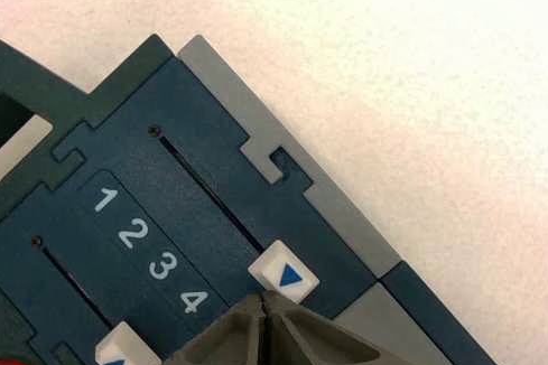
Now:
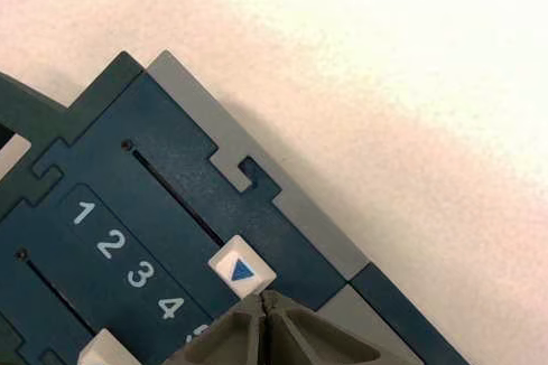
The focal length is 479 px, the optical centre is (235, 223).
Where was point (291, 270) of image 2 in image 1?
[323, 267]
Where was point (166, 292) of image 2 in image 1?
[189, 285]
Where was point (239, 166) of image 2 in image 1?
[270, 156]
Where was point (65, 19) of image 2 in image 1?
[82, 6]
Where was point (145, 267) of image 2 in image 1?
[167, 258]
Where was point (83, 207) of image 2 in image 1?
[105, 194]
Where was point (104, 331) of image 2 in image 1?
[123, 325]
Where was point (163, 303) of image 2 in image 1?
[185, 297]
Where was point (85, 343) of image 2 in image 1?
[102, 336]
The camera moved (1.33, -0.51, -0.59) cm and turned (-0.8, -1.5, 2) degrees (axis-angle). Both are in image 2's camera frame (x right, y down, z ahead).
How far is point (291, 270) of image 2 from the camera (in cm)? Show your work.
Match in image 1: (323, 267)
Lens distortion: small
With the camera's turn undone = (323, 267) rotated by (0.8, 1.5, -2) degrees = (337, 257)
Disparity in x = 337 − 291 = 46 px
Pixels from centre = 337 − 235 = 102 px
Depth = (focal length × move right − pixels from centre × move ahead) ÷ disparity = (479 × 1.33 − 102 × (-0.59)) ÷ 46 = (637.07 − (-60.18)) ÷ 46 = 697.25 ÷ 46 = 15.2 cm
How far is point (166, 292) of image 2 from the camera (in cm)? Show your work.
Match in image 1: (189, 285)
Lens distortion: small
With the camera's turn undone = (189, 285) rotated by (0.8, 1.5, -2) degrees = (204, 279)
Disparity in x = 204 − 166 = 38 px
Pixels from centre = 204 − 235 = -31 px
Depth = (focal length × move right − pixels from centre × move ahead) ÷ disparity = (479 × 1.33 − (-31) × (-0.59)) ÷ 38 = (637.07 − 18.29) ÷ 38 = 618.78 ÷ 38 = 16.3 cm
